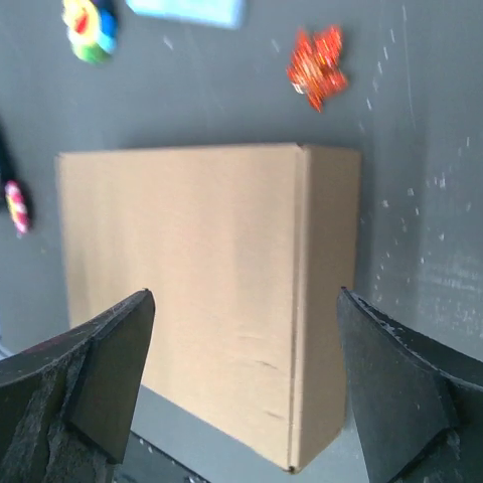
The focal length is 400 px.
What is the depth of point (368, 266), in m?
0.241
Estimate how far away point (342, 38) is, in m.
0.231
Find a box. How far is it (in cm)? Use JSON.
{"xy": [237, 233], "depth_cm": 22.2}
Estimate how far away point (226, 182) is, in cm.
22.2
